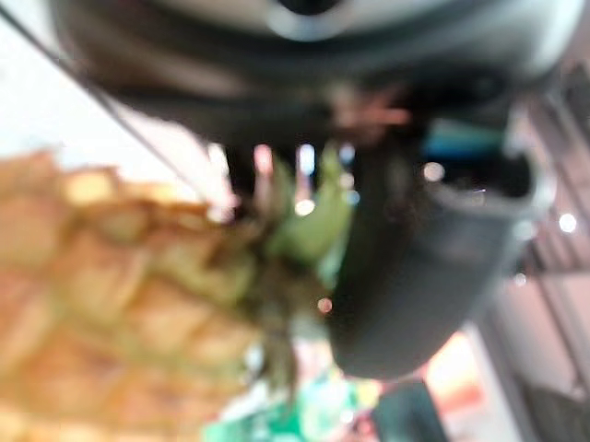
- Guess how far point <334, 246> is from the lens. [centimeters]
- 9.3 cm
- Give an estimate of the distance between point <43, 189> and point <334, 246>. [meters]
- 0.080 m
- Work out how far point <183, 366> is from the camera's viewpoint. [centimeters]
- 6.9 cm
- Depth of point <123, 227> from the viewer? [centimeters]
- 7.2 cm
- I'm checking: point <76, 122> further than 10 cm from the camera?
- Yes
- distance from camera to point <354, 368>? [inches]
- 2.8 in
